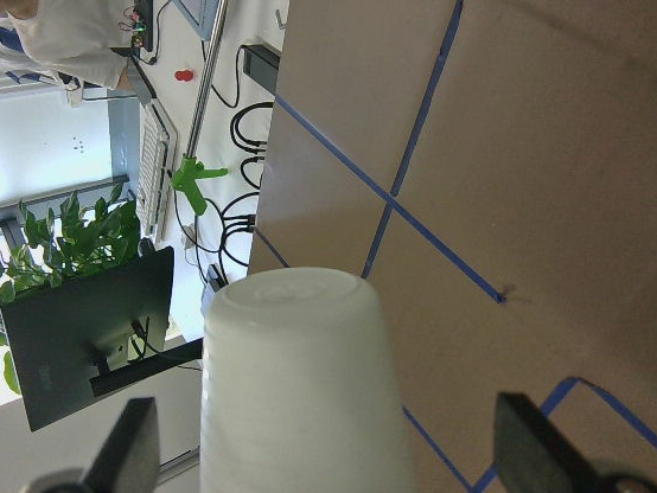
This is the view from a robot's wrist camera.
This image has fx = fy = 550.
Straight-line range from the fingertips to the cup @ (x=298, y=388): 14 mm.
